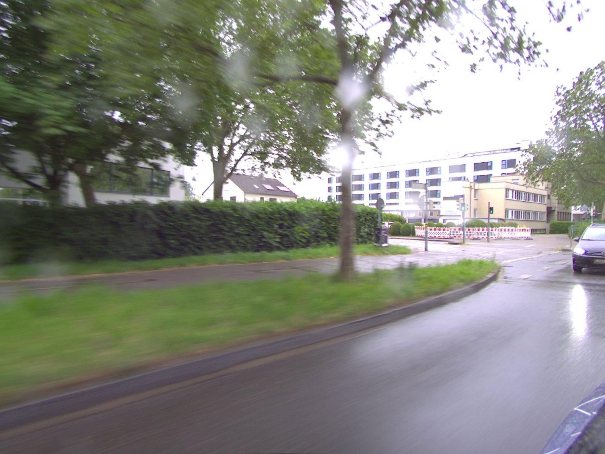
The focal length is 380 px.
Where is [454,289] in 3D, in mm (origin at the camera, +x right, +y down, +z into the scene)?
(3304, 1314, 8363)

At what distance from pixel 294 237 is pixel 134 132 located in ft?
30.7

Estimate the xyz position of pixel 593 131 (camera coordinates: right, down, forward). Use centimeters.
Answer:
(2791, -890, 3743)

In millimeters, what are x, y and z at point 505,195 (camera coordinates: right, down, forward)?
(28197, -4226, 53777)

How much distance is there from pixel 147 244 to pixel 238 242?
3929 millimetres

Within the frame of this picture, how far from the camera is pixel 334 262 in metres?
9.24

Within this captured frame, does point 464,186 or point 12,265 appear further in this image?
point 464,186

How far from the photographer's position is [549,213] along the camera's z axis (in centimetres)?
6642

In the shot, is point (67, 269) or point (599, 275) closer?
point (67, 269)

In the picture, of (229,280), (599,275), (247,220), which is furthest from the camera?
(247,220)

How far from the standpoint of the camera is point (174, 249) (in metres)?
14.7

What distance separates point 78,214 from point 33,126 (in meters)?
3.43

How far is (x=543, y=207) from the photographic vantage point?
64.1 metres

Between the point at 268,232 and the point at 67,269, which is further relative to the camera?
the point at 268,232

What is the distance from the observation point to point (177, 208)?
1469 cm

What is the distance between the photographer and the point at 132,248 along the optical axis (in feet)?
45.2

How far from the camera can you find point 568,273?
12.4m

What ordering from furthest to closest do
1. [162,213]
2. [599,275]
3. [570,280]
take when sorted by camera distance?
1. [162,213]
2. [599,275]
3. [570,280]

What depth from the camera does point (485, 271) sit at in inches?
454

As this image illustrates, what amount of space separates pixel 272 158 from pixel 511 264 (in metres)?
20.1

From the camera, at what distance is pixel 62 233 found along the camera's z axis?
1223 centimetres

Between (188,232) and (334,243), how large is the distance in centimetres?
843

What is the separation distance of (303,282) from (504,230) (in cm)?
3314
